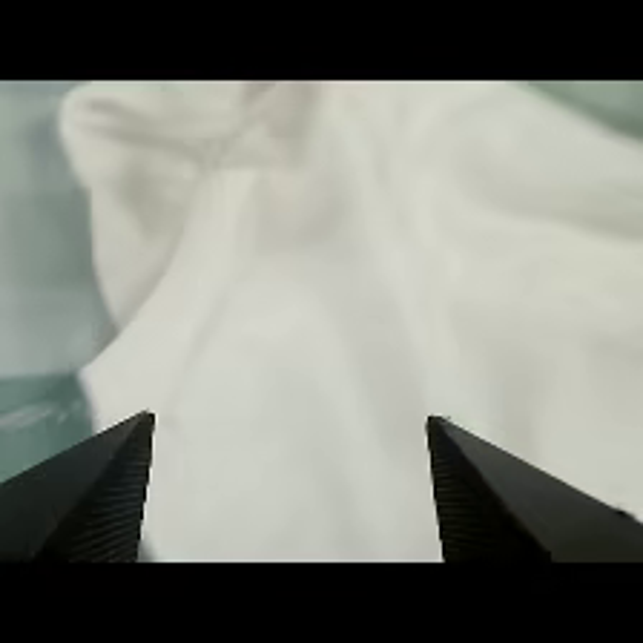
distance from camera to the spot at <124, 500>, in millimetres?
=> Close to 109 millimetres.
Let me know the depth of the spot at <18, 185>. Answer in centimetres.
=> Maybe 26 centimetres.
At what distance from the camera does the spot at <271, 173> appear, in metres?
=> Approximately 0.29 metres.
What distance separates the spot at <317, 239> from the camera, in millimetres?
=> About 307 millimetres.
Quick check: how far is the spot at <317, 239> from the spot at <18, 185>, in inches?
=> Looks like 5 inches.
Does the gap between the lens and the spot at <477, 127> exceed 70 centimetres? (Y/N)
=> N
